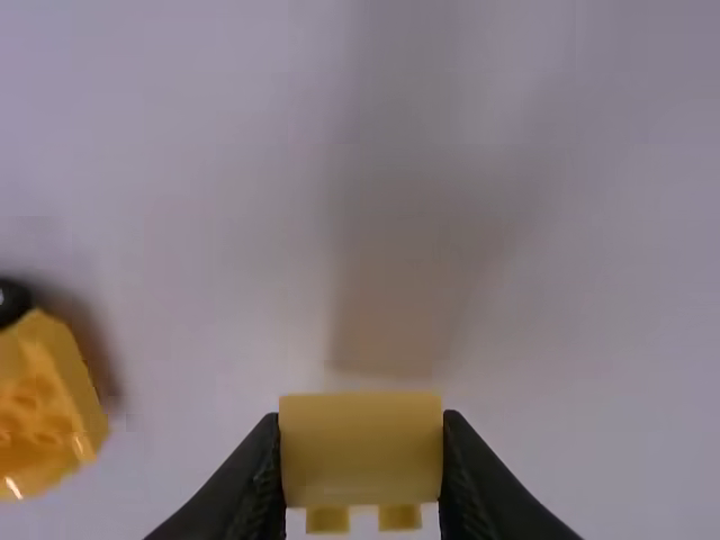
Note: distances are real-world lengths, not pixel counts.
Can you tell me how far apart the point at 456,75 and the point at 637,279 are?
67 mm

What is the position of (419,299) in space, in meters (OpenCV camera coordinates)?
(0.015, 0.006, 0.116)

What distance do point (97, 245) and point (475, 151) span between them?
0.319 ft

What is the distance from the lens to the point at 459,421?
0.280ft

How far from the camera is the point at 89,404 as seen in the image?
0.130 meters

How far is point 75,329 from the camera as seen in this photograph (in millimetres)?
131

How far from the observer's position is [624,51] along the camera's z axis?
3.21 inches

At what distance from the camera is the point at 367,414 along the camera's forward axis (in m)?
0.086

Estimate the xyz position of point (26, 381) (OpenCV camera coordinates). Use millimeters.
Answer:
(-87, 28, 113)

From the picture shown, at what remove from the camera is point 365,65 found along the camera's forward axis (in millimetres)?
86

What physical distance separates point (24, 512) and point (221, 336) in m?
0.155

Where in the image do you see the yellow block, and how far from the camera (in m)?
(360,444), 0.085 m

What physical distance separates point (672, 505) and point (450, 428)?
0.132 m

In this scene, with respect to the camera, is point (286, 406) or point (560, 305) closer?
point (286, 406)

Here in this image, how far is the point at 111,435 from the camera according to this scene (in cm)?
16.0

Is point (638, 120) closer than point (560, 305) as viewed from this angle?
Yes

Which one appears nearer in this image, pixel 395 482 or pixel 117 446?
pixel 395 482

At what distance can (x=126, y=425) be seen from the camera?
15.5 cm
